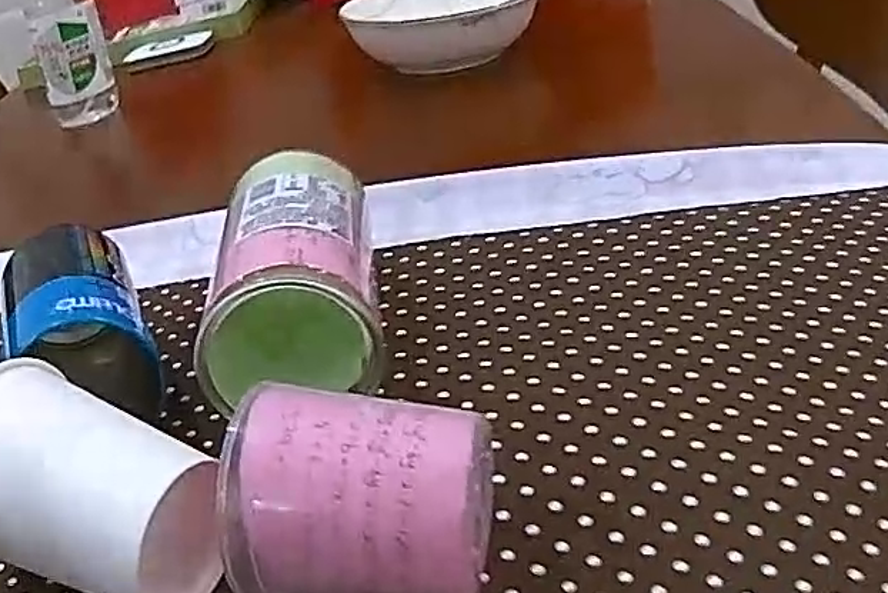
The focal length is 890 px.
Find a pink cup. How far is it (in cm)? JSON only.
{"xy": [347, 496], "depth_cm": 23.5}
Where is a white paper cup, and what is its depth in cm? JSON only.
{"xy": [53, 483], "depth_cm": 24.9}
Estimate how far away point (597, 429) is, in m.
0.318
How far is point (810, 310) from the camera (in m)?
0.364
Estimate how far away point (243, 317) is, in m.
0.306
